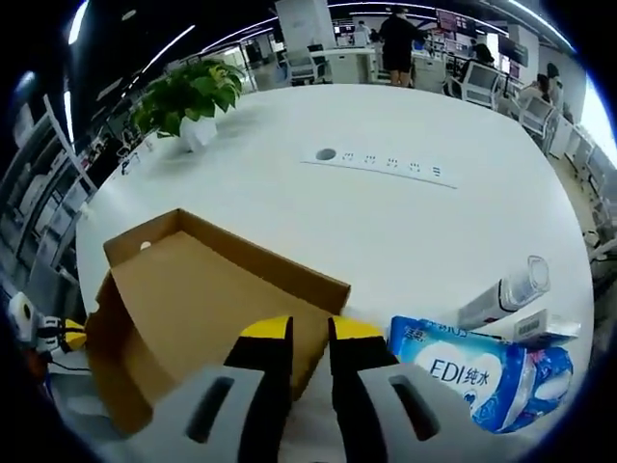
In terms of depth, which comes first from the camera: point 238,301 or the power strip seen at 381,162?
Pretty sure it's point 238,301.

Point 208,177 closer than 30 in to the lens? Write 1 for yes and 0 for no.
1

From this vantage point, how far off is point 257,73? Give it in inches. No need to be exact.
Point 257,73 sits about 153 in away.

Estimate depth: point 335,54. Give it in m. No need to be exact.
Somewhere near 2.01 m.

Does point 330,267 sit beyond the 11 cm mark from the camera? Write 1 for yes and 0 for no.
1

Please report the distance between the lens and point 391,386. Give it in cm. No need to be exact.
5 cm, roughly.

